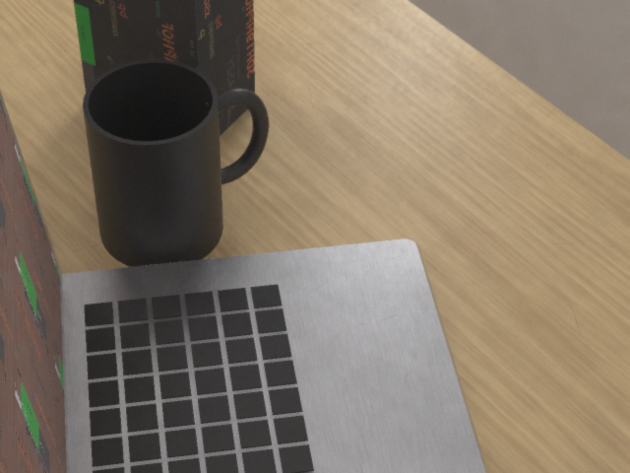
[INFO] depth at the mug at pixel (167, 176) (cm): 72.9
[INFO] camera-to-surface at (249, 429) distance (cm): 68.4
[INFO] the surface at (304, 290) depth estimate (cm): 75.6
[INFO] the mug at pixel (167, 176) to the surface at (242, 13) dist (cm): 15.1
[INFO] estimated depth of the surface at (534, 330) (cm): 75.3
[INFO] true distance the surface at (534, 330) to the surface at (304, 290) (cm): 13.4
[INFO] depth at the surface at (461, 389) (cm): 70.7
